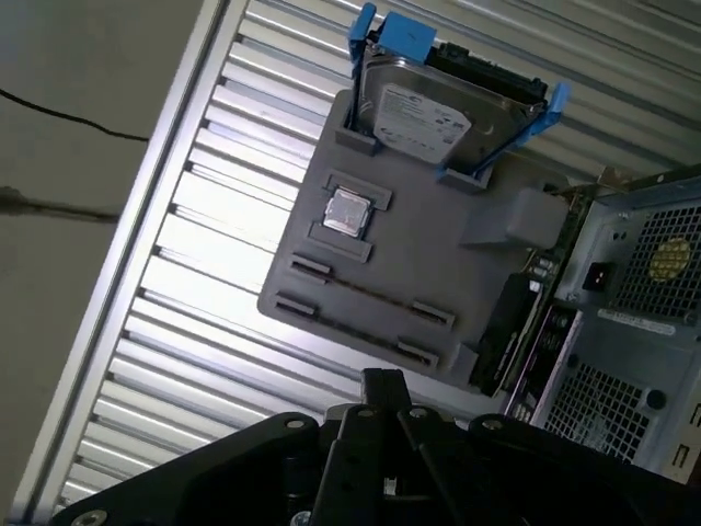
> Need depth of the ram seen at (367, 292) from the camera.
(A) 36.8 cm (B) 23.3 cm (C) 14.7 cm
(A) 36.8 cm
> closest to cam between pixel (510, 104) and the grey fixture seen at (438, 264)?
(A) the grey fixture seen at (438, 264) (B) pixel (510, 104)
(B) pixel (510, 104)
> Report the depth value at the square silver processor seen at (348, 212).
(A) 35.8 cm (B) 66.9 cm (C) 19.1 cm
(A) 35.8 cm
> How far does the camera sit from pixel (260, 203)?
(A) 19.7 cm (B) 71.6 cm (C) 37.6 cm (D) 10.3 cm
(C) 37.6 cm
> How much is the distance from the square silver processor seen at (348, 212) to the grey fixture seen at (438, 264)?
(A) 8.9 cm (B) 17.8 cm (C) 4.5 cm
(A) 8.9 cm
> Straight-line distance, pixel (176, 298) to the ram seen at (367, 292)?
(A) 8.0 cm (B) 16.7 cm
(B) 16.7 cm
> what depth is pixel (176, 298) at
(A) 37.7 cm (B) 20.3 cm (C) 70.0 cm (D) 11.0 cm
(A) 37.7 cm
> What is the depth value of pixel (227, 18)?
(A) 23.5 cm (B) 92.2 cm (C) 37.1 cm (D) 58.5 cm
(C) 37.1 cm
